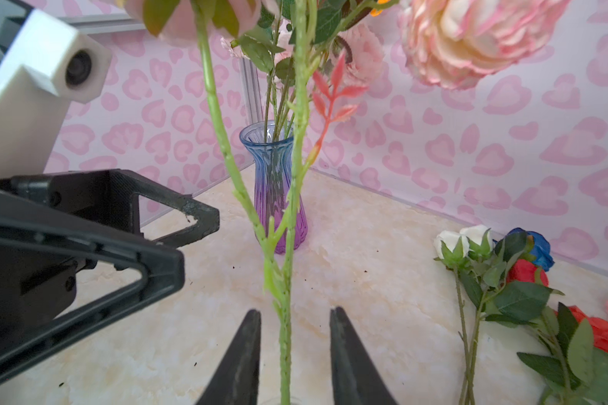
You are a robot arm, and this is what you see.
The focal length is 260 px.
Query: in the photo, does the purple-blue vase at x=271, y=154 have to go down or up to get to the red rose at x=522, y=271?
1) up
2) down
Result: 2)
Query: Relative to the purple-blue vase at x=271, y=154, which way is the red rose at x=522, y=271 in the photo: right or left?
1) right
2) left
Result: 1)
